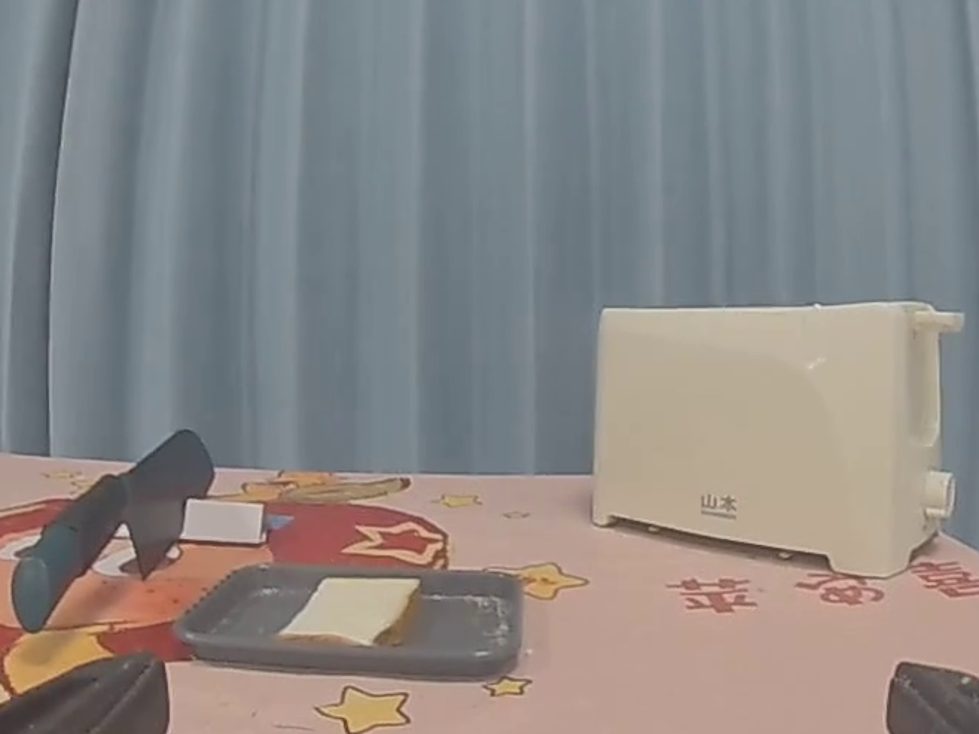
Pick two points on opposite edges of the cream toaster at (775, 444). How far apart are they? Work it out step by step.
Real size ~ 14.8 cm
Edges: (772, 549), (781, 308)
Size in the image = sqrt((781 - 772)**2 + (549 - 308)**2) = 241 px
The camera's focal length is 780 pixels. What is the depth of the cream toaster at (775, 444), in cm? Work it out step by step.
Distance from the camera = focal length * real size / size in the image = 780 * 14.8 / 241 = 47.9 cm
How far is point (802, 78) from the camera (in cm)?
124.1
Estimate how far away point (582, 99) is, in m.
1.24
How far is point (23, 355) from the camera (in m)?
1.21
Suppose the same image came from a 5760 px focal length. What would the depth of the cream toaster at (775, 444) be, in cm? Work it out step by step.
Distance from the camera = focal length * real size / size in the image = 5760 * 14.8 / 241 = 353.7 cm
